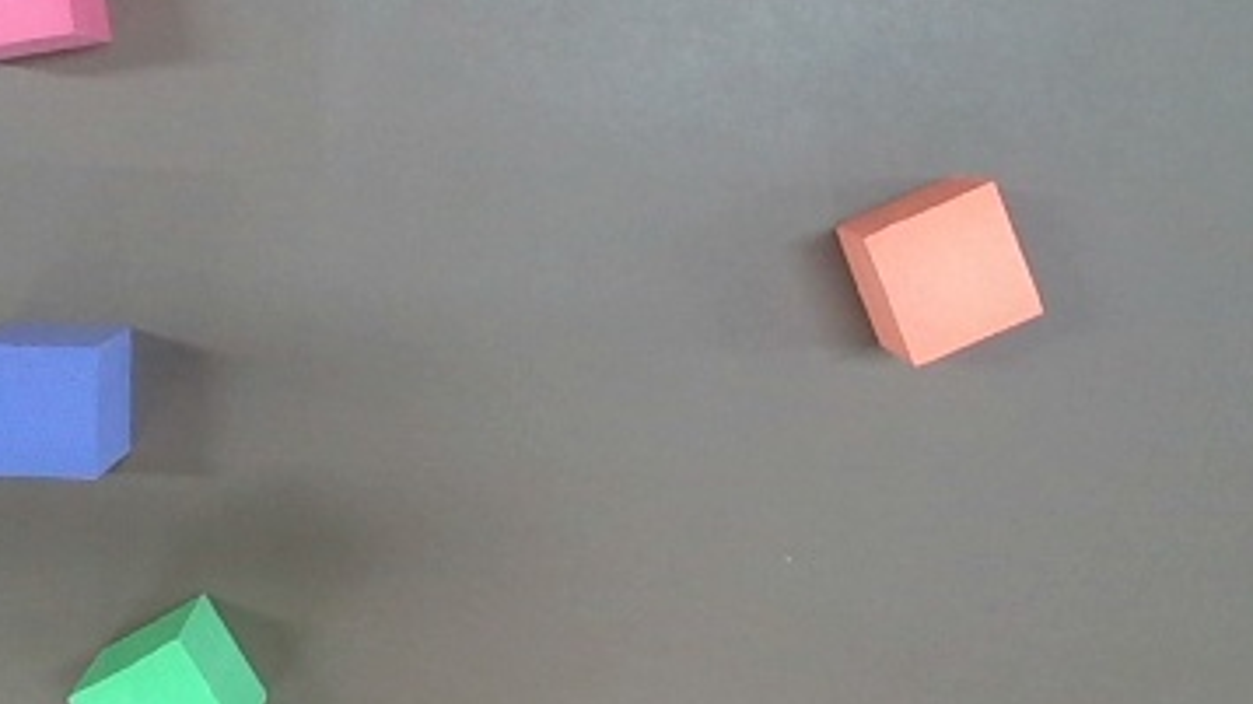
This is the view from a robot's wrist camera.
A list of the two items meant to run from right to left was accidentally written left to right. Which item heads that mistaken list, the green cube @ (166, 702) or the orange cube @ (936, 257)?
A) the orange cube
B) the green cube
B
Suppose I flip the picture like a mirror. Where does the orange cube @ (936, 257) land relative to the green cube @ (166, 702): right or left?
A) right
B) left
B
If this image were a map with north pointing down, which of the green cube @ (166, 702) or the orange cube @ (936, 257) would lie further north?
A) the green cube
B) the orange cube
A
